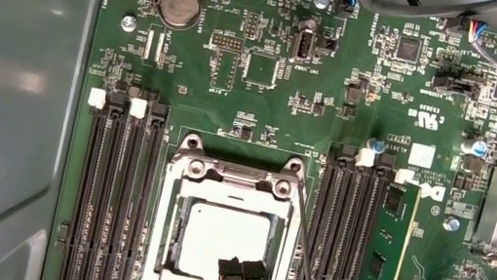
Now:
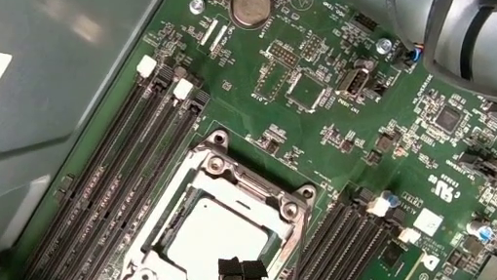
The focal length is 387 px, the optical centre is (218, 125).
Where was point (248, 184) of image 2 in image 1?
[233, 177]
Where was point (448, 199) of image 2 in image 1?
[434, 127]
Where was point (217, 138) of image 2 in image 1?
[191, 142]
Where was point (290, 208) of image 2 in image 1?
[282, 186]
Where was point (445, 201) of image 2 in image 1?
[432, 130]
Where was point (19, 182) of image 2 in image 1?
[10, 248]
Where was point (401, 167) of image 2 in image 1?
[377, 111]
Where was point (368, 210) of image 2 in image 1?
[357, 164]
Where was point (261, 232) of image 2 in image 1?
[262, 218]
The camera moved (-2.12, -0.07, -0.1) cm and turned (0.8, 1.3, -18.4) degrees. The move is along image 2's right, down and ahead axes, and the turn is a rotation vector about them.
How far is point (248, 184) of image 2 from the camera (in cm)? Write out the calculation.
In image 1: (233, 177)
Lens distortion: small
Corrected for the turn = (233, 177) rotated by (-0.8, -1.3, 18.4) degrees = (206, 183)
Parallax in x = 206 - 248 = -42 px
Pixels from centre = 206 - 218 = -12 px
Depth = (focal length * move right - pixels from centre * move ahead) / parallax = (387 * (-2.12) - (-12) * (-0.1)) / (-42) = (-820.44 - 1.2) / (-42) = -821.64 / (-42) = 19.6 cm
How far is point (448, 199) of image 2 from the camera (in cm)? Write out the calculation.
In image 1: (434, 127)
Lens distortion: small
Corrected for the turn = (434, 127) rotated by (-0.8, -1.3, 18.4) degrees = (411, 198)
Parallax in x = 411 - 448 = -37 px
Pixels from centre = 411 - 218 = 193 px
Depth = (focal length * move right - pixels from centre * move ahead) / parallax = (387 * (-2.12) - 193 * (-0.1)) / (-37) = (-820.44 - (-19.3)) / (-37) = -801.14 / (-37) = 21.7 cm
